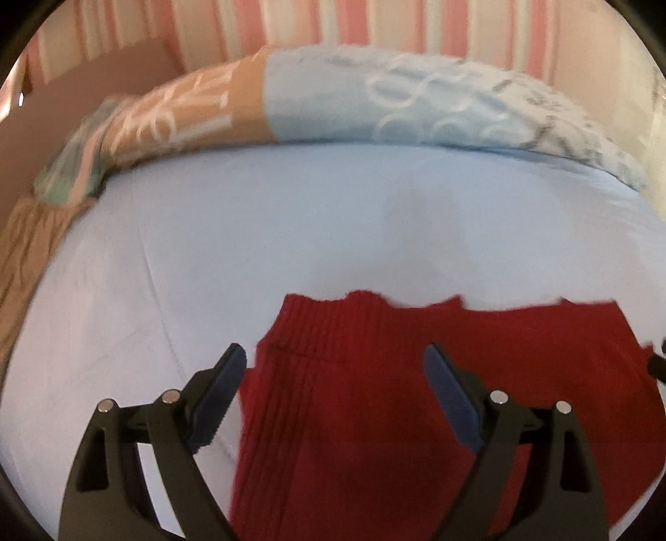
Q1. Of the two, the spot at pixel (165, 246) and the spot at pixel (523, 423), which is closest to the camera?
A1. the spot at pixel (523, 423)

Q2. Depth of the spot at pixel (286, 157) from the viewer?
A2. approximately 16.2 inches

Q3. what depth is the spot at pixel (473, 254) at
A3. approximately 9.8 inches

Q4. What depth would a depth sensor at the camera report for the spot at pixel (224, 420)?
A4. approximately 6.5 inches

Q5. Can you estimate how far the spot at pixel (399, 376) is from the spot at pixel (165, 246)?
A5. approximately 12.7 inches

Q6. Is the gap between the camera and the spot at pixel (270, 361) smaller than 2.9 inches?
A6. nope

